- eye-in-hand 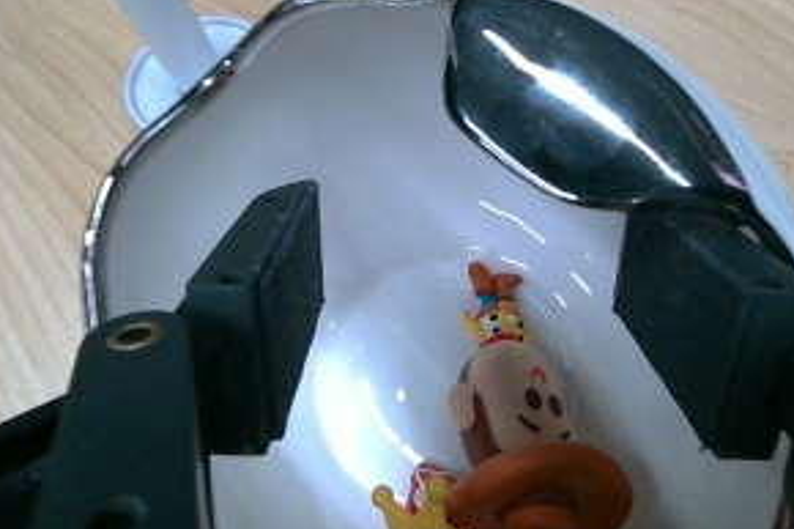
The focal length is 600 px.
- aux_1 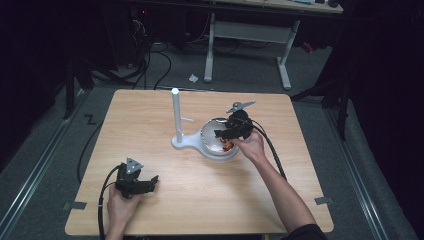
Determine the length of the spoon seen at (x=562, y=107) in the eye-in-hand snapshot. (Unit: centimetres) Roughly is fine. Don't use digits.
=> Four centimetres
